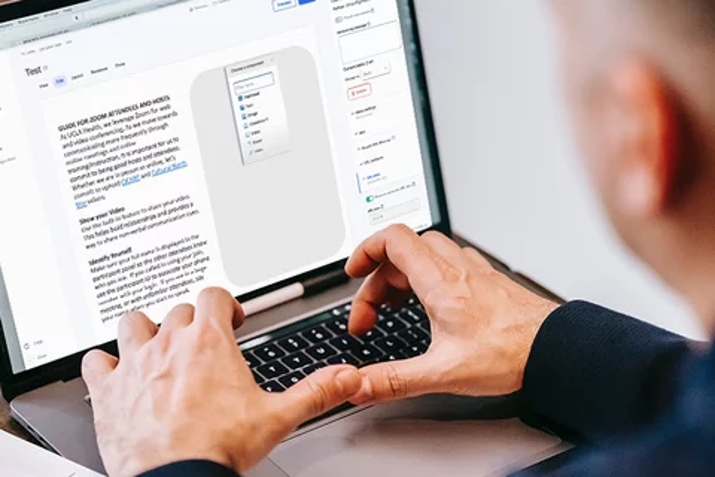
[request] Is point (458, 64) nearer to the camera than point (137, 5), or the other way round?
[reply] point (137, 5)
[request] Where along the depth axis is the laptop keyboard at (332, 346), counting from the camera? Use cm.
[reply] 114.9
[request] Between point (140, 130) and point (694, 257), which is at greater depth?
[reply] point (140, 130)
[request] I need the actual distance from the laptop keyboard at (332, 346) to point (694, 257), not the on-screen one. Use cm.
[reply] 37.2
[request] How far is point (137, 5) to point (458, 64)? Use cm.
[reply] 41.9
